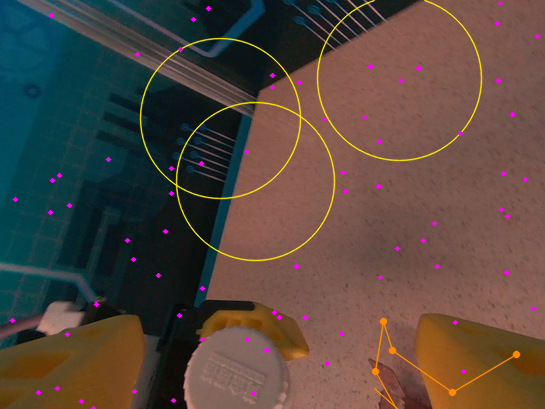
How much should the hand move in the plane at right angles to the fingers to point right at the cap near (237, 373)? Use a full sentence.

In the wrist camera view, aligning the jaws with the cap near (237, 373) takes a move of 1.6 centimeters to the left and 4.5 centimeters down.

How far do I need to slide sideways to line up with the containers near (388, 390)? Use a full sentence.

Taken left-right from the claw, the containers near (388, 390) are located 10.8 centimeters to the right.

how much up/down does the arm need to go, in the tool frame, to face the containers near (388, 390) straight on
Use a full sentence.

To bring the jaws onto the containers near (388, 390) vertically in the wrist view, the gripper should travel 22.6 centimeters down.

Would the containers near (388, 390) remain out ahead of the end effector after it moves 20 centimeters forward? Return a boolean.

false

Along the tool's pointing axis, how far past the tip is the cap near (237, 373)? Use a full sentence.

The remaining forward travel before the fingers are even with the cap near (237, 373) is 2.1 centimeters.

